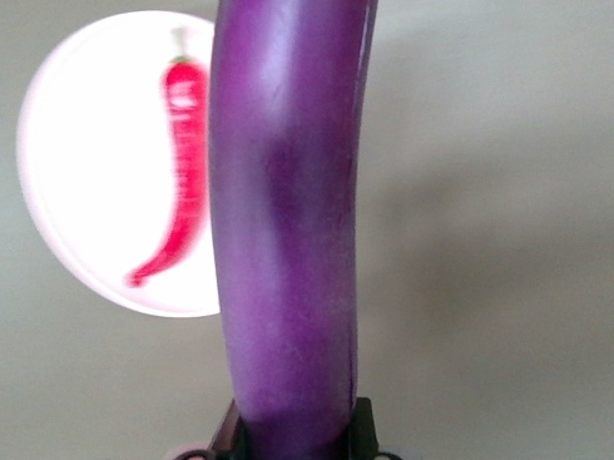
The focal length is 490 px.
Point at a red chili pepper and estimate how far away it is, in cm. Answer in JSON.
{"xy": [184, 173], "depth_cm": 31.2}
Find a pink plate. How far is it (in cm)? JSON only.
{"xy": [90, 159], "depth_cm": 33.3}
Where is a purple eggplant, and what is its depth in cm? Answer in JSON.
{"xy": [290, 184], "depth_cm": 10.0}
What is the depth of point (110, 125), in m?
0.326
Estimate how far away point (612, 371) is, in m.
0.328
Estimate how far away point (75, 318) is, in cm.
38.2
